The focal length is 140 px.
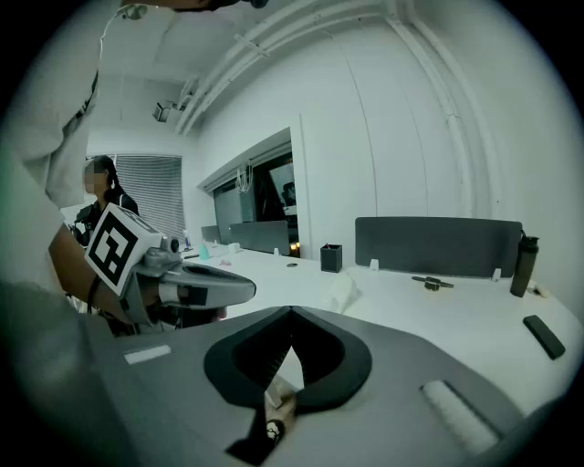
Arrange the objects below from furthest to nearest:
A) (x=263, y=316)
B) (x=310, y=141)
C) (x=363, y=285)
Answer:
1. (x=310, y=141)
2. (x=363, y=285)
3. (x=263, y=316)

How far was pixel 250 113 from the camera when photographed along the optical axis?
112.5 centimetres

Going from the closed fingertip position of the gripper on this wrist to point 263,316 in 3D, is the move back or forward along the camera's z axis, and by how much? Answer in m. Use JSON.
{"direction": "back", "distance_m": 0.018}

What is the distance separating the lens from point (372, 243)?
0.56m

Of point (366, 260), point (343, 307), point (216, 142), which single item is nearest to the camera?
point (343, 307)

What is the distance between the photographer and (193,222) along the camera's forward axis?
6.736 ft

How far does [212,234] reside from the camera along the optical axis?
1672 millimetres

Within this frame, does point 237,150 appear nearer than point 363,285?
No

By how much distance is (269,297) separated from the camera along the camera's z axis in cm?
47.0

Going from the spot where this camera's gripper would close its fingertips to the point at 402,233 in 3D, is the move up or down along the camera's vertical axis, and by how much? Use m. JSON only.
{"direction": "up", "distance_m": 0.048}

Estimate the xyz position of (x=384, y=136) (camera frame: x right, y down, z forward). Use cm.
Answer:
(53.8, -56.4, 62.1)

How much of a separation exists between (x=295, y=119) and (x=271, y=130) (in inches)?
9.68

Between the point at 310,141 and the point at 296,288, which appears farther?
the point at 310,141

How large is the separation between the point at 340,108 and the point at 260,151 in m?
0.85

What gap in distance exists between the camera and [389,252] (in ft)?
1.70

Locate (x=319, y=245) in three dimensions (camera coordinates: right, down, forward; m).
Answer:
(0.196, 0.095, 0.976)

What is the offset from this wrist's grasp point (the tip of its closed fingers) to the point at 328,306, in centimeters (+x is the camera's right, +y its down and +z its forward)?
(10.5, 15.1, 23.9)

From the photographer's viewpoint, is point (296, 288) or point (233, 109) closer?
point (296, 288)

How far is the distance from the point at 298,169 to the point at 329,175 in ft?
0.78

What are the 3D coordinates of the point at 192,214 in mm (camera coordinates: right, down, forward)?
(-1690, -301, 2019)

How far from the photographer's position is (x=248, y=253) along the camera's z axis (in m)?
1.07

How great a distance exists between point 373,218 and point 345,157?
475mm

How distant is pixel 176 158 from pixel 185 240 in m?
1.38

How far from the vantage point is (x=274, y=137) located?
3.454 ft

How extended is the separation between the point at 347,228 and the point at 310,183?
396 mm

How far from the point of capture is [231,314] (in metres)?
0.38

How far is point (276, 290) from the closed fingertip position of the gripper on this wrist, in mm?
450
